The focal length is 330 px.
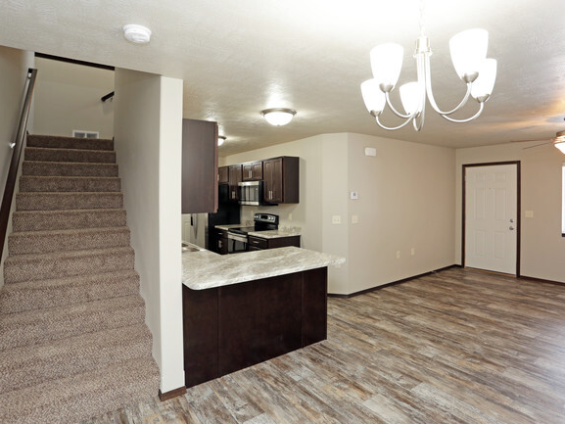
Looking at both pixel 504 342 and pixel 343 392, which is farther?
pixel 504 342

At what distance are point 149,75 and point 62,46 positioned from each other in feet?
2.66

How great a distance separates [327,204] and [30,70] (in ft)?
13.1

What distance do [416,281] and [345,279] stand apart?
1.66 metres

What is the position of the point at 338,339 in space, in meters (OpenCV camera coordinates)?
(0.58, 1.34, 3.53)

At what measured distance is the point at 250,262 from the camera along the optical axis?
3043 millimetres

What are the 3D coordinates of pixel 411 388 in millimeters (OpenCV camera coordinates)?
(1017, 1391, 2659)

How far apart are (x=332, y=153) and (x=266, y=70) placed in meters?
2.73

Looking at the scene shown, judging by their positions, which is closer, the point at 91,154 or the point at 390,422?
the point at 390,422

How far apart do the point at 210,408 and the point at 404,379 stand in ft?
5.19

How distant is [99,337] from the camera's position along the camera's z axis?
8.40ft

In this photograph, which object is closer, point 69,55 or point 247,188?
point 69,55

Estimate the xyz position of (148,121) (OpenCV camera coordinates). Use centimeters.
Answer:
(-113, -75, 276)

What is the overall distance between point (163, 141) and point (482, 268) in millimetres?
6444

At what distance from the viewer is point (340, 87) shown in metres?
2.79

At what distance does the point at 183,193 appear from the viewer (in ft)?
8.82

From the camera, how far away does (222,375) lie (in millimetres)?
2803

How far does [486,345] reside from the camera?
134 inches

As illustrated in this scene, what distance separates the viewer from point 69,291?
8.88 feet

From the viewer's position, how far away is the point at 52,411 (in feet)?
6.92

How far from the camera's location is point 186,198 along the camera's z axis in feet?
8.87

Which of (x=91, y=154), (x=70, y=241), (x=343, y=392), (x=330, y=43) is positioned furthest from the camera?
(x=91, y=154)

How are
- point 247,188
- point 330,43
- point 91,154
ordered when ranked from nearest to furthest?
point 330,43 < point 91,154 < point 247,188
